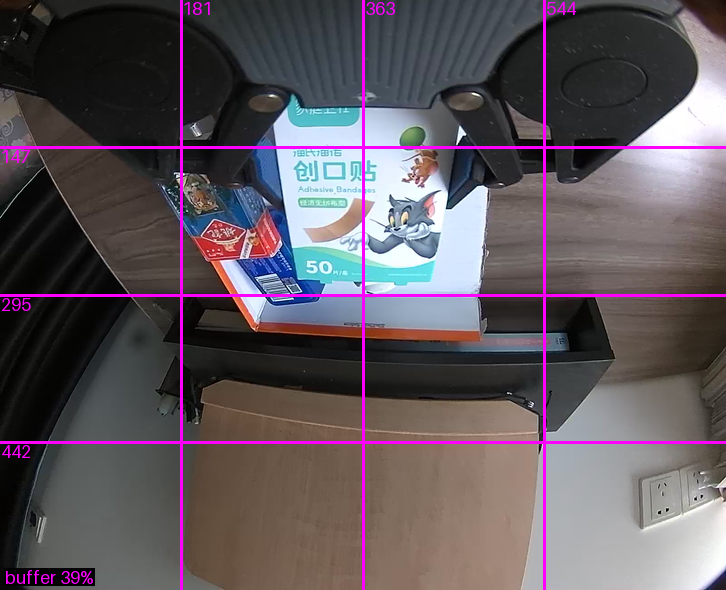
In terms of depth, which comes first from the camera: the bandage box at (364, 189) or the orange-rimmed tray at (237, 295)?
the bandage box

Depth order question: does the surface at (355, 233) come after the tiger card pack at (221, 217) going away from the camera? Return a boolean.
false

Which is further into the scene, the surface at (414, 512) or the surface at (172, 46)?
the surface at (414, 512)

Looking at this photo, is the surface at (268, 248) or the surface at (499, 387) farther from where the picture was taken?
the surface at (499, 387)

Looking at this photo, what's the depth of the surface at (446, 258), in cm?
approx. 29.1 cm

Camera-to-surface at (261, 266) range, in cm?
approx. 28.8 cm

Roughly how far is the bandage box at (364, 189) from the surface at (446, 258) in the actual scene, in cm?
approx. 17.9 cm

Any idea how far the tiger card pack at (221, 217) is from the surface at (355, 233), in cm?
approx. 10.3 cm

